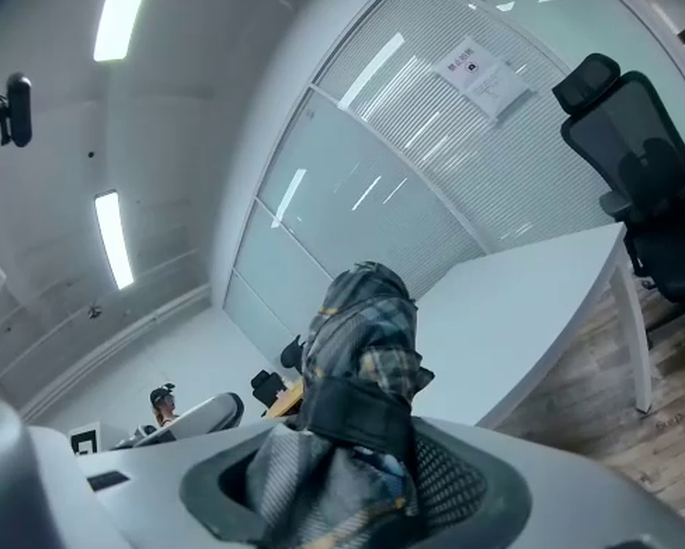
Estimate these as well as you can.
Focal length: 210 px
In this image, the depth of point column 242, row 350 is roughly 2.87 metres.
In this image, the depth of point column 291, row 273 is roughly 2.03 metres.
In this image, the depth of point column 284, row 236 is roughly 1.92 metres.
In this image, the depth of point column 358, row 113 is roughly 1.23 metres.
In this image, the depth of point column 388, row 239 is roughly 1.45 metres.
